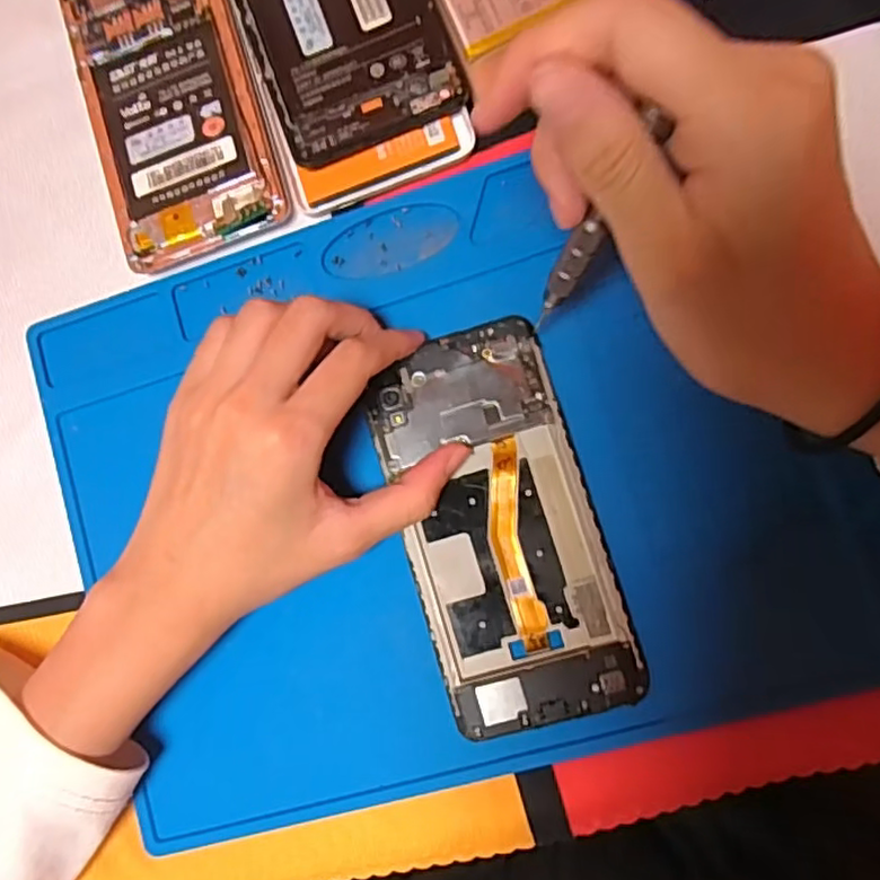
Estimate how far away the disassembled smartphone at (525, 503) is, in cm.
26.9
